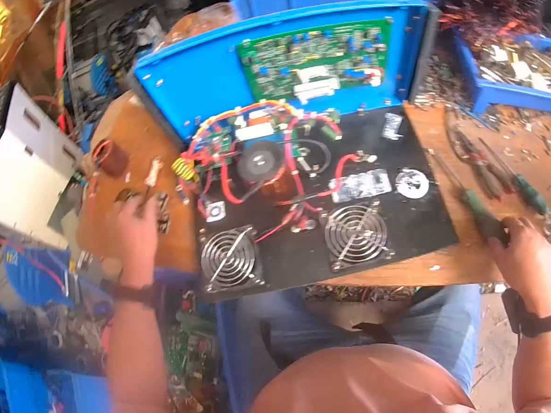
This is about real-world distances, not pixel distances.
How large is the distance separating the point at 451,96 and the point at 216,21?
549 millimetres

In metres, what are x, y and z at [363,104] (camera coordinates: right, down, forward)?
(0.145, -0.175, 0.455)

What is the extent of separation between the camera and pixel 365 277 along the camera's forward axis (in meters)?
0.389

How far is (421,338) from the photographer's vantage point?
447 mm

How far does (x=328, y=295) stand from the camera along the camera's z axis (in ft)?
3.612

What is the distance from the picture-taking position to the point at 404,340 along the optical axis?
0.456 meters

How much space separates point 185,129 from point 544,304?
0.596m

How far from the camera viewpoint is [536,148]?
38.4 centimetres

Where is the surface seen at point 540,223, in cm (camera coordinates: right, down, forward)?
(44.7, 3.3, 33.8)

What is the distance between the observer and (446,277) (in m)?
0.360

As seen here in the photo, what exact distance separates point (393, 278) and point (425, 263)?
5.4cm

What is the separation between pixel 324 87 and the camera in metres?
0.391

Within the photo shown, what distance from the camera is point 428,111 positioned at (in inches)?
18.29

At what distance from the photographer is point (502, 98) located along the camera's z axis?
15.85 inches

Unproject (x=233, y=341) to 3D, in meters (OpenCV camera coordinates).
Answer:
(-0.117, 0.327, 0.653)
